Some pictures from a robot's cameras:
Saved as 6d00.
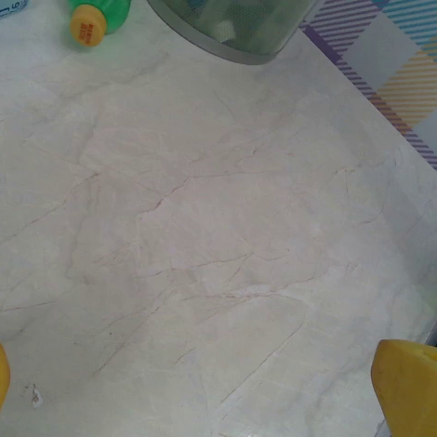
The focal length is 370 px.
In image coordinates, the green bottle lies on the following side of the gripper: left.
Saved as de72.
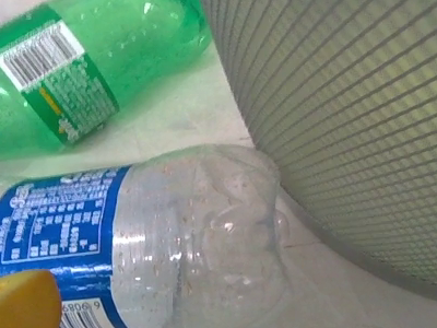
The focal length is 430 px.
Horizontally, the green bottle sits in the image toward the left.
